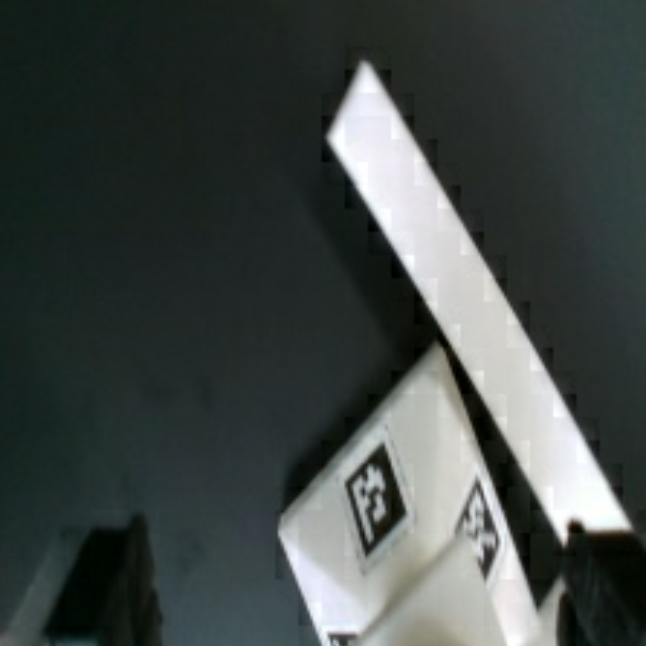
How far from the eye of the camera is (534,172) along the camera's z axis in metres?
0.192

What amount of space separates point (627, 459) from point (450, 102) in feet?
0.390

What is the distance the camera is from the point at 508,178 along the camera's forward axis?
19.2cm

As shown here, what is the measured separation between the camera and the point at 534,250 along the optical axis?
195 mm

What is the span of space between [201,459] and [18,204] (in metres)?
0.099

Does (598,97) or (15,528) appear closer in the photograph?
(598,97)

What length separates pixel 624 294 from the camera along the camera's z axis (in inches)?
7.70

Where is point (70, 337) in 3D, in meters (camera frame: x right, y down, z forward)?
(-0.111, 0.004, 0.203)

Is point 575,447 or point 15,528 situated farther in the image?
point 15,528

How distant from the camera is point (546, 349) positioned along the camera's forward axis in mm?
199

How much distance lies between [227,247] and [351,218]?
0.178 feet

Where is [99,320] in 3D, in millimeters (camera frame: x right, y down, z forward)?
(-98, -1, 202)

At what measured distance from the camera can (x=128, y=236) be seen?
198mm

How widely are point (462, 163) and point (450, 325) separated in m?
0.046

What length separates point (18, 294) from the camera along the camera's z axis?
0.662 feet

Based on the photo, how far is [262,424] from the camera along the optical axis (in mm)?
205

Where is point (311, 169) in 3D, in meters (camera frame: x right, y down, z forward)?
(-0.005, -0.037, 0.193)

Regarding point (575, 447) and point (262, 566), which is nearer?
point (575, 447)

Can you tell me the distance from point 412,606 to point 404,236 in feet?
0.235

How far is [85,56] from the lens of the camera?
0.191 meters

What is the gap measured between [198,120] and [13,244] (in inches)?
3.43
